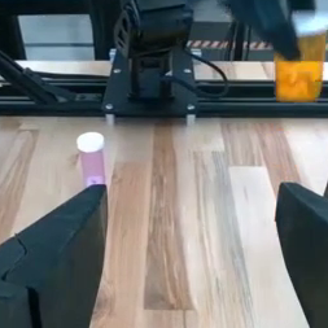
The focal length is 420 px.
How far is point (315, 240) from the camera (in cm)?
8.4
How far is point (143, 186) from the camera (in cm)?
45.8
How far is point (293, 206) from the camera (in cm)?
9.4
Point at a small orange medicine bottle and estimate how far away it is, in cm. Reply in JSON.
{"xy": [301, 70], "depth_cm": 36.1}
